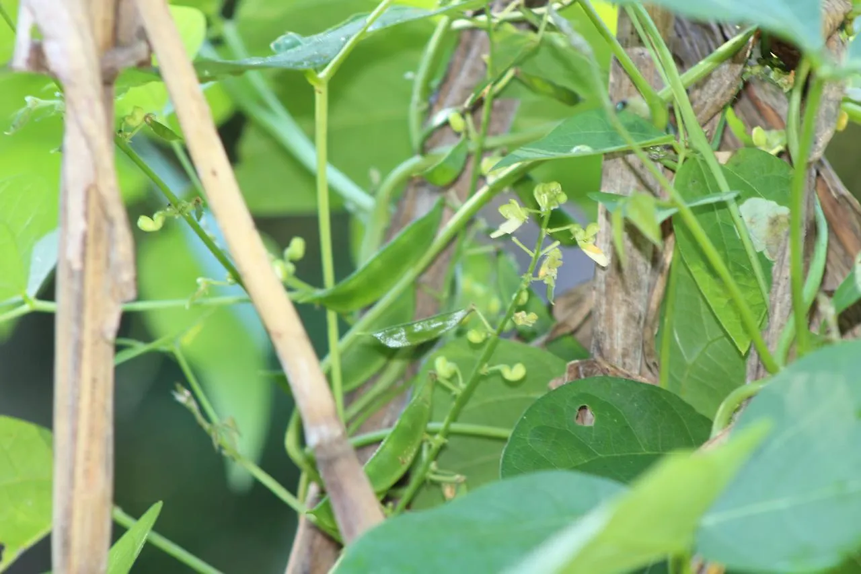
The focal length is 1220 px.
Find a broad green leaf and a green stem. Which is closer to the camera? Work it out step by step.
Broad green leaf: at (210, 335), depth ≈ 49.5 cm
Green stem: at (326, 239), depth ≈ 35.1 cm
Comparison: 35.1 < 49.5
Answer: green stem
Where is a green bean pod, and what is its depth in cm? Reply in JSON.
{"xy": [388, 456], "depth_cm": 33.7}
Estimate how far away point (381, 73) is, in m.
0.50
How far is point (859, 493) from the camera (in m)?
0.21
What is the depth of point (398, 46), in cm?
49.4
